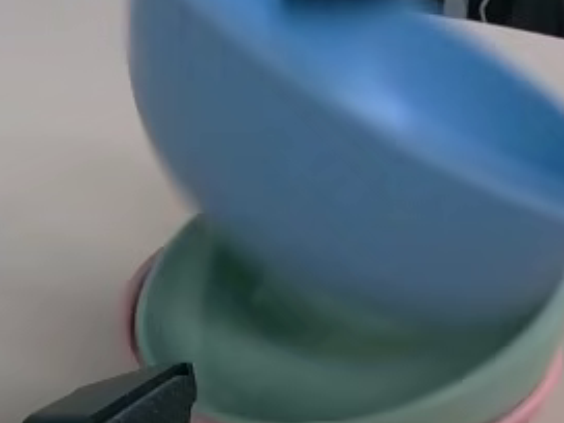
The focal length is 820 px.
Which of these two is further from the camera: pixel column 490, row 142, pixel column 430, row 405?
Pixel column 490, row 142.
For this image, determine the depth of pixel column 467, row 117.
About 11.7 inches.
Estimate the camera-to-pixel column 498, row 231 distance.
About 7.2 inches.
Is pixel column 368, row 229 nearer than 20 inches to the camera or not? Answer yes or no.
Yes.
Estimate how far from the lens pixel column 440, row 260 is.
About 7.4 inches.
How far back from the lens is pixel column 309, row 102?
About 6.9 inches.
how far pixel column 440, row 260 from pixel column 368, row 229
About 0.7 inches.
